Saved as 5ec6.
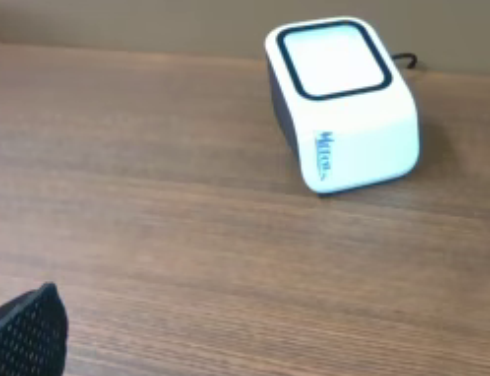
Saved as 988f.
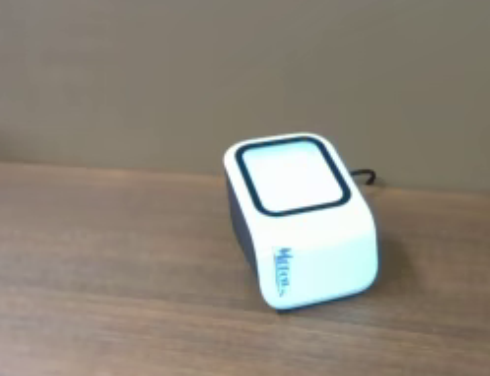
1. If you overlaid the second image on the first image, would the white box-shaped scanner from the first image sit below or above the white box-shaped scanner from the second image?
above
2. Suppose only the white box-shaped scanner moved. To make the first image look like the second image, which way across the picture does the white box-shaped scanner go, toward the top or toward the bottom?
toward the bottom
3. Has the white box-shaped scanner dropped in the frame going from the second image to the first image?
no
